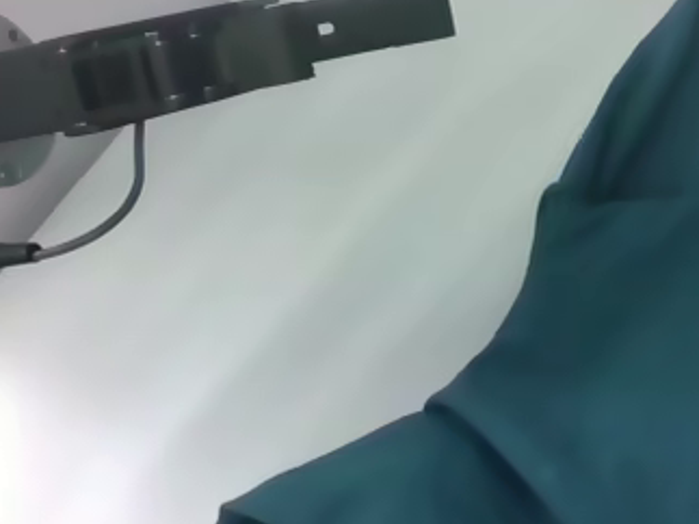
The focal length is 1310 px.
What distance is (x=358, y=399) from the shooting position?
509mm

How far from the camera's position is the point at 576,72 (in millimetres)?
529

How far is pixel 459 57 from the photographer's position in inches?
23.47

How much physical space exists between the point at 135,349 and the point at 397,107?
17.6 cm

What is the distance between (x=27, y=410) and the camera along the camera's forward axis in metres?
0.696

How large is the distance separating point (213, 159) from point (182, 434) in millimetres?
185

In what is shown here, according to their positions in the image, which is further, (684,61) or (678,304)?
(684,61)

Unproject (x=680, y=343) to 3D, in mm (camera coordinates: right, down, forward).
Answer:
(102, 25, 399)

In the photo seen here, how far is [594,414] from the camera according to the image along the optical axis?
406 mm

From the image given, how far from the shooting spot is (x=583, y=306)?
0.432 metres

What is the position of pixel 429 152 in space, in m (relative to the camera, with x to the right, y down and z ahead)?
(0.035, -0.048, 0.571)

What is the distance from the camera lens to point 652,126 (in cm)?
46.3

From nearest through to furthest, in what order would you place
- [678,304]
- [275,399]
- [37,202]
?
[678,304] < [275,399] < [37,202]

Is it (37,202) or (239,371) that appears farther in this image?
(37,202)

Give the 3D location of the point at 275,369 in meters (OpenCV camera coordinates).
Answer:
(-0.031, 0.045, 0.559)

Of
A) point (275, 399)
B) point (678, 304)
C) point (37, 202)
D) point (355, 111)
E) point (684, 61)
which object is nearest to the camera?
point (678, 304)

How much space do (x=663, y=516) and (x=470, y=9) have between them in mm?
313

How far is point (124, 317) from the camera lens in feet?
2.229

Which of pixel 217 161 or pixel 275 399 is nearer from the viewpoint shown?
pixel 275 399

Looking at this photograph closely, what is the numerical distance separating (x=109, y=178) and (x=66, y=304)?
0.091m

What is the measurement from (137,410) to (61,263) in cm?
17.9

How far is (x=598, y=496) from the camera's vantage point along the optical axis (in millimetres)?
386
